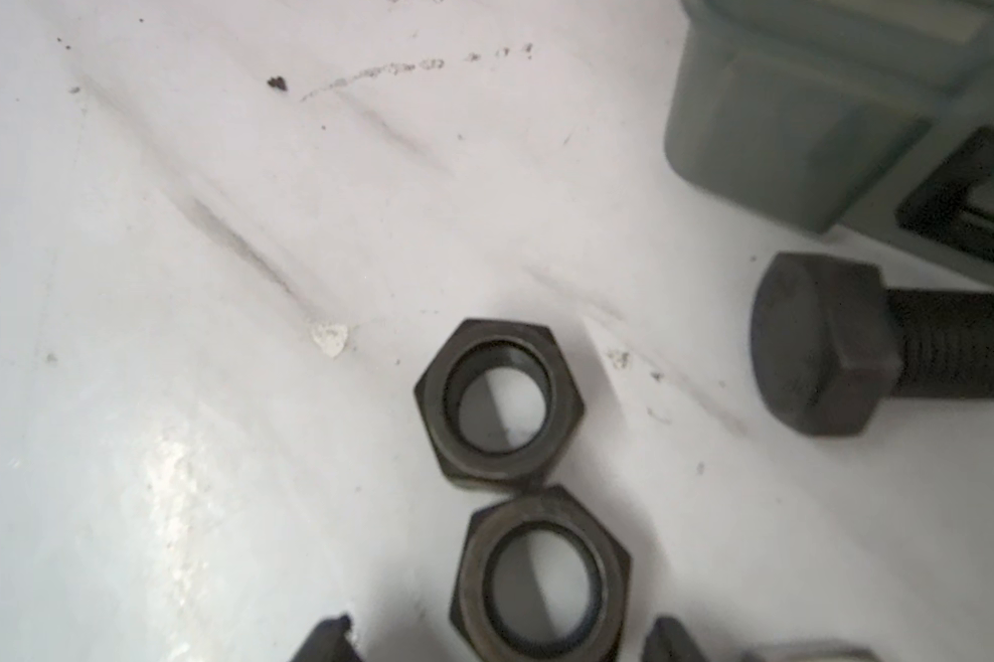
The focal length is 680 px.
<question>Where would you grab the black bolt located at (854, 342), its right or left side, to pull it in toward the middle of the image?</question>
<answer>Left.</answer>
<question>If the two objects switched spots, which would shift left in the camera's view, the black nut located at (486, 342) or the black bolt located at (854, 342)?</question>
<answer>The black bolt.</answer>
